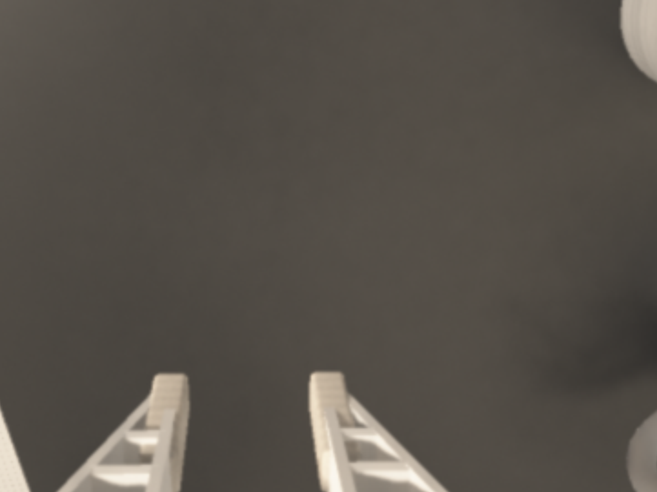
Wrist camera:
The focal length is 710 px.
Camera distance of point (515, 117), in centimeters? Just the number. 24.7
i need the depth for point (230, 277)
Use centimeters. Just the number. 25.5
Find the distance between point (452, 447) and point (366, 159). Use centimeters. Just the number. 12.9
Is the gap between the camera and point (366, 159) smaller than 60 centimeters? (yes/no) yes
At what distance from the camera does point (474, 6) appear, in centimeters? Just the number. 23.2
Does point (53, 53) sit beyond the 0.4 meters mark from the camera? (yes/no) no
